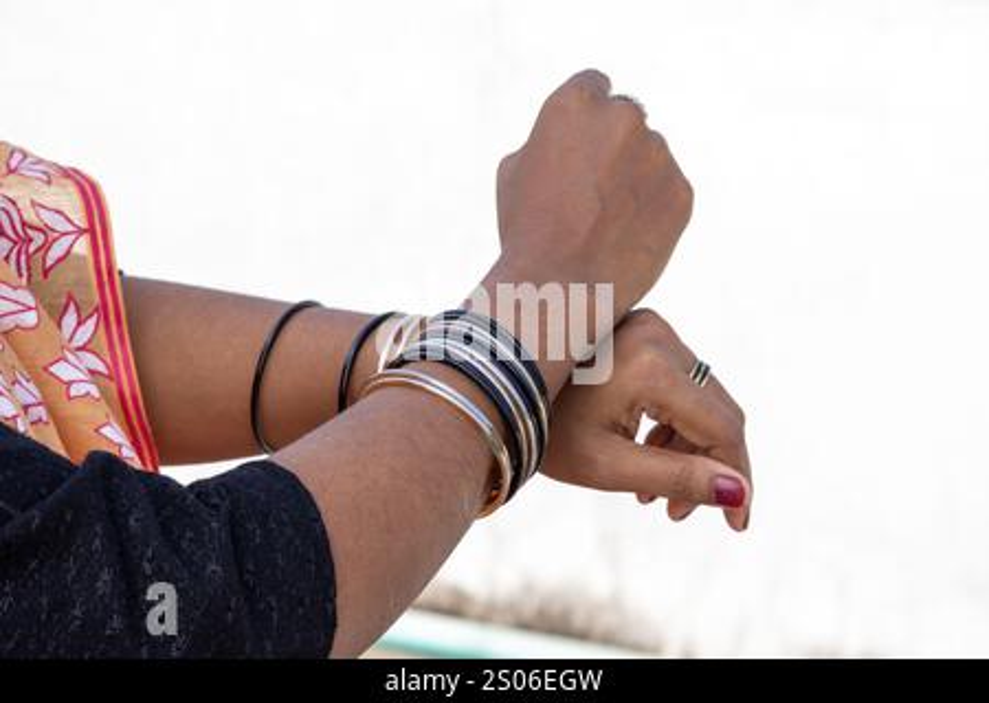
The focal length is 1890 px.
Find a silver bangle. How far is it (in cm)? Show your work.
Location: (506, 359)
Opposite edges: (460, 319), (548, 442)
Span in the image = sqrt((548 - 460)^2 + (442 - 319)^2) = 151 px
Physical span ≈ 5.6 cm
Depth = focal length * physical span / span in the image = 1890 * 5.6 / 151 = 70.1 cm
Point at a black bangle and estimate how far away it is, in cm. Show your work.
Location: (510, 367)
Opposite edges: (462, 308), (541, 464)
Span in the image = sqrt((541 - 462)^2 + (464 - 308)^2) = 175 px
Physical span ≈ 6.5 cm
Depth = focal length * physical span / span in the image = 1890 * 6.5 / 175 = 70.2 cm
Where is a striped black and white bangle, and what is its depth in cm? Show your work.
Location: (493, 378)
Opposite edges: (438, 315), (543, 455)
Span in the image = sqrt((543 - 438)^2 + (455 - 315)^2) = 175 px
Physical span ≈ 6.4 cm
Depth = focal length * physical span / span in the image = 1890 * 6.4 / 175 = 69.1 cm
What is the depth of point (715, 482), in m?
0.829
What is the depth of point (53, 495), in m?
0.563
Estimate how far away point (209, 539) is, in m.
0.583
